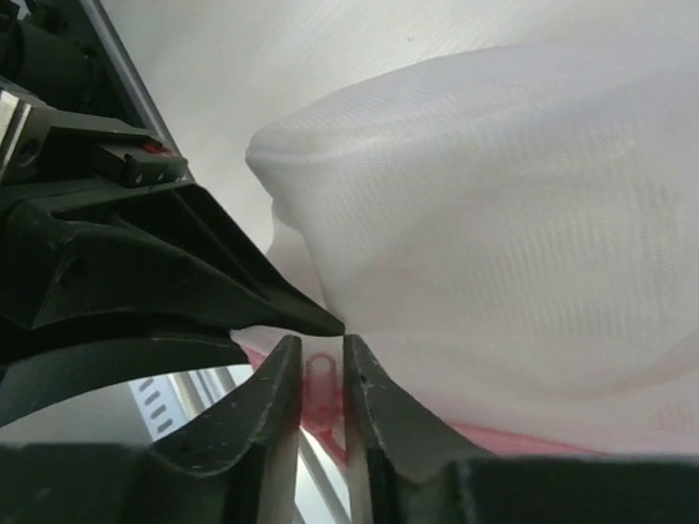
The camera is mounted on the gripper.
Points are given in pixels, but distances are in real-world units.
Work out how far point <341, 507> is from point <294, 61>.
roughly 267mm
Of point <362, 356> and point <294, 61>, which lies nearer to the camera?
point <362, 356>
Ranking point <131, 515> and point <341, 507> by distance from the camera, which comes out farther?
point <341, 507>
